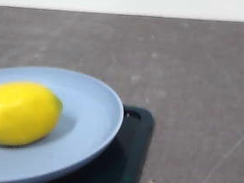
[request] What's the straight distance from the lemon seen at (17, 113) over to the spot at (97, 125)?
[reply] 0.09 meters
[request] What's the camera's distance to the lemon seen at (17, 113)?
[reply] 0.34 meters
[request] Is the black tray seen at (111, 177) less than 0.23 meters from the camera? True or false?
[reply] false
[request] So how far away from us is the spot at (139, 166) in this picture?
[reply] 0.35 meters
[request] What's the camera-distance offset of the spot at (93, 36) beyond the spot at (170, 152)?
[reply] 0.29 meters
